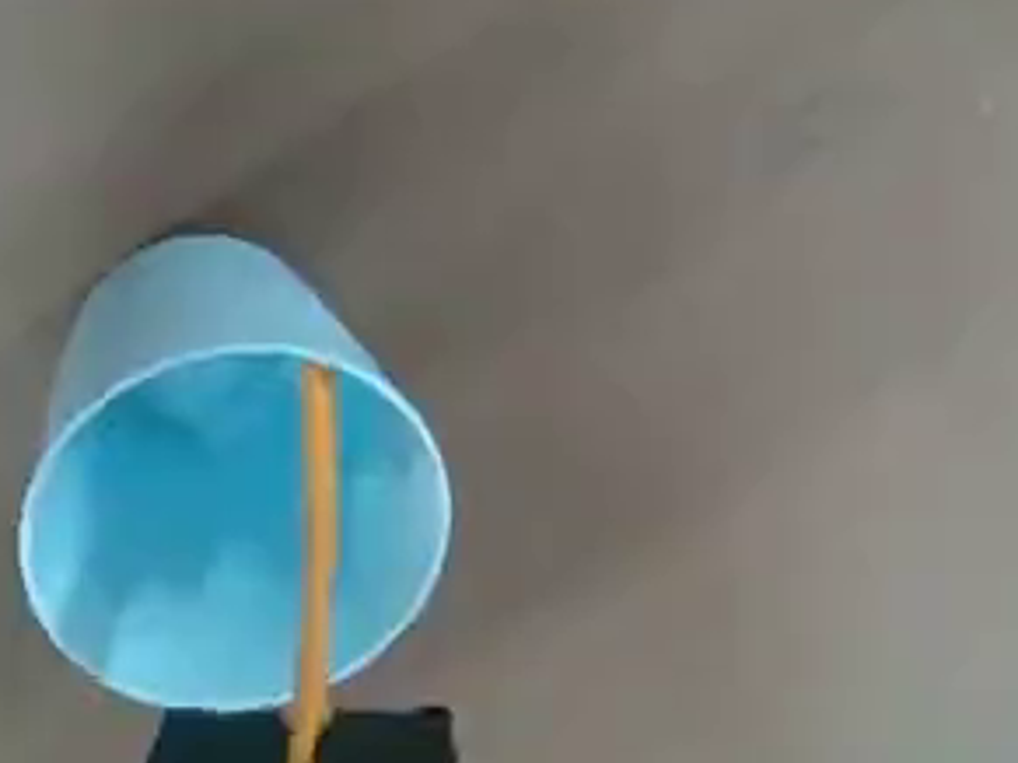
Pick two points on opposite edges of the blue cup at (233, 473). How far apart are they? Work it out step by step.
True span ~ 7.7 cm
Opposite edges: (60, 648), (359, 348)
Span in the image = sqrt((359 - 60)**2 + (648 - 348)**2) = 424 px
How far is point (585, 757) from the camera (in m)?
0.394
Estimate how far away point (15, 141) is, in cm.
28.1
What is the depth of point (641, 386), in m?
0.341
